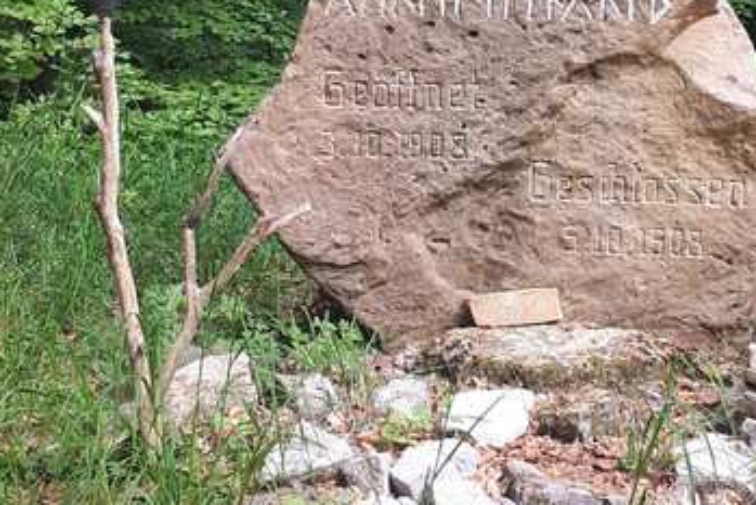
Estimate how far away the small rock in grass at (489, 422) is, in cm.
325.7
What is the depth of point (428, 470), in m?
2.914
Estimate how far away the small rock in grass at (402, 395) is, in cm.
336.1
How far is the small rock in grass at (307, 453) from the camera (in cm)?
285.4
